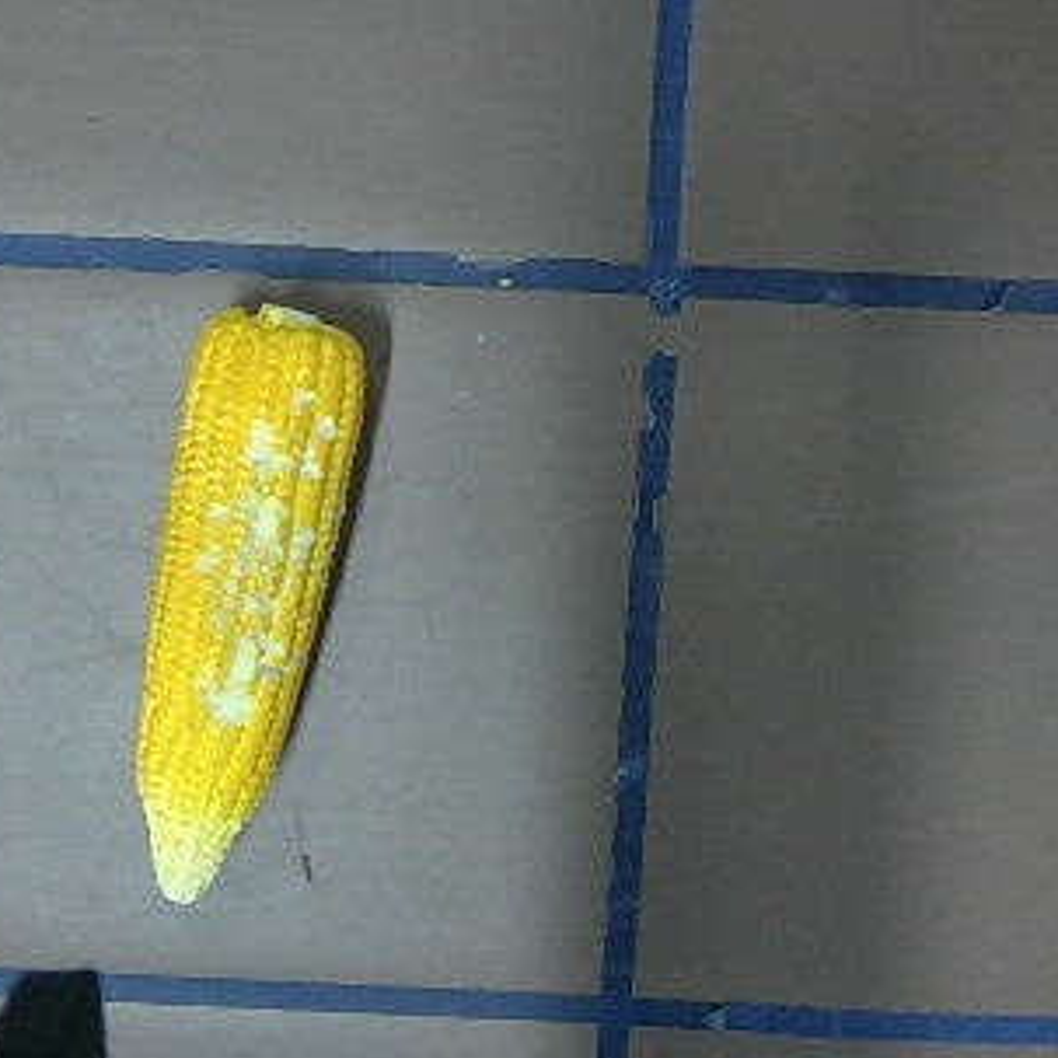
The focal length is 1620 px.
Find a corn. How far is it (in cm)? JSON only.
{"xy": [277, 382], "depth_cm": 45.2}
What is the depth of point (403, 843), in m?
0.517
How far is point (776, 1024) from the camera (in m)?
0.526
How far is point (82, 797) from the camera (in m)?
0.516
